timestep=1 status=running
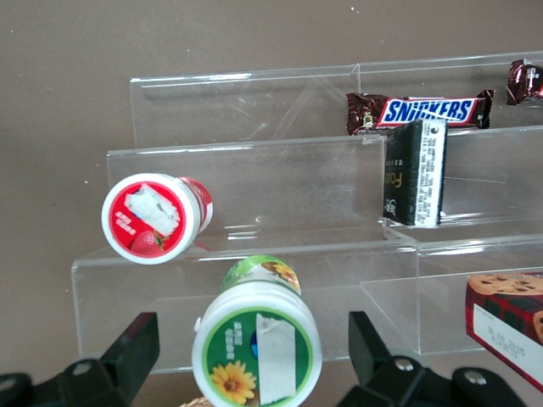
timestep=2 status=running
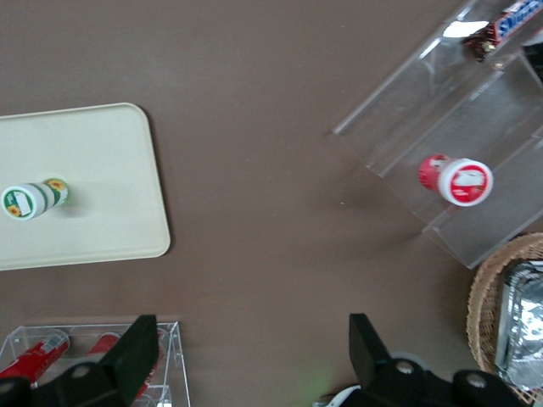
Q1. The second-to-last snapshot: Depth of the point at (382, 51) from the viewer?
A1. about 0.356 meters

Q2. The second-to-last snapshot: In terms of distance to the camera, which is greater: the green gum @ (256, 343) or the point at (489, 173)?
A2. the point at (489, 173)

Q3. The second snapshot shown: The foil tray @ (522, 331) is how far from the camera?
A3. about 0.531 meters

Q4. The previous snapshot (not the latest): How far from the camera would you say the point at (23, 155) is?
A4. about 0.353 meters

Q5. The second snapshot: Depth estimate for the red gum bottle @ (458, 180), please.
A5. about 0.372 meters

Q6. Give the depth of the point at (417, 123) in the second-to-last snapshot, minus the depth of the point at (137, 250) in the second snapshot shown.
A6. -0.366 meters

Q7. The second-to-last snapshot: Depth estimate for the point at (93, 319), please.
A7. about 0.217 meters

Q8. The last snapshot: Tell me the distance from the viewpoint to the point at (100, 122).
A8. about 0.534 meters

